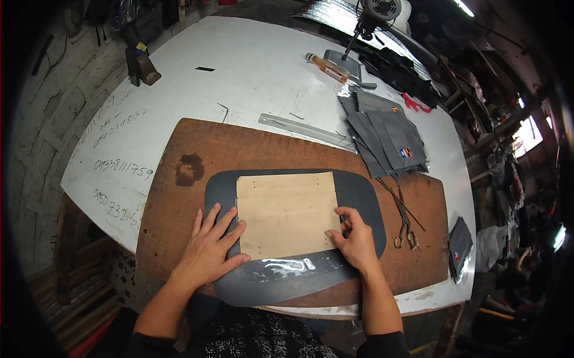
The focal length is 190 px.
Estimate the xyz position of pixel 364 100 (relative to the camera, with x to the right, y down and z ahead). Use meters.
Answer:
(0.264, -0.288, 0.563)

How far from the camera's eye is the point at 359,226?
1.097 ft

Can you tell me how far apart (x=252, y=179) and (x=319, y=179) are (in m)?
0.15

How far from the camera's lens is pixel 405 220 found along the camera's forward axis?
44.1 cm

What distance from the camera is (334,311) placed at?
345 millimetres

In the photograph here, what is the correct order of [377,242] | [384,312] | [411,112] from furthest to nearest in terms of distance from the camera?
[411,112]
[377,242]
[384,312]

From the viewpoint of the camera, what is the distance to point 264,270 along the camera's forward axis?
332 mm

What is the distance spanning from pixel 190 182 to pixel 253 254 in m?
0.21

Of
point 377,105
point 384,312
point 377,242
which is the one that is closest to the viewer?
point 384,312

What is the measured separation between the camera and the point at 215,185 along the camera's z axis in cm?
37.5

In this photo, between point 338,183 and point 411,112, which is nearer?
point 338,183

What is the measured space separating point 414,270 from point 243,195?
20.20 inches

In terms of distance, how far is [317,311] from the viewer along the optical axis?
33.8cm

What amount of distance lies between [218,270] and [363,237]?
10.63 inches

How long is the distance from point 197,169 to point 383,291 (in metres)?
0.48

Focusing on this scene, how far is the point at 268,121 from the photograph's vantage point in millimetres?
482

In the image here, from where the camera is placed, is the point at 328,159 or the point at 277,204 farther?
the point at 328,159

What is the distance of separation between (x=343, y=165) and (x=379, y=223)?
179 millimetres

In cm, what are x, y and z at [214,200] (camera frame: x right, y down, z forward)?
(-15.8, 3.7, 36.1)

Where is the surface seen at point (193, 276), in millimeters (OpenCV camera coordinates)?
(-161, 158, 248)

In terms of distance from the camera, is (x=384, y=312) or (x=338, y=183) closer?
(x=384, y=312)

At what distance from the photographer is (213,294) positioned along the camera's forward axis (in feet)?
0.96

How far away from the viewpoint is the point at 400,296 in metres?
0.38
